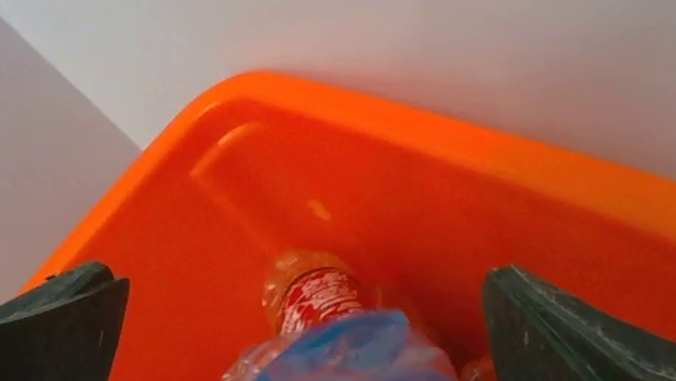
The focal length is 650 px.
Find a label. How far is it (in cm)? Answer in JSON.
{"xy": [325, 295], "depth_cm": 34.4}
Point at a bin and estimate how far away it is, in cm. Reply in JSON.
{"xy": [294, 165], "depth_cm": 35.3}
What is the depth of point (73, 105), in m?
0.460
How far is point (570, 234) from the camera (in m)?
0.210
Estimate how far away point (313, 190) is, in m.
0.367
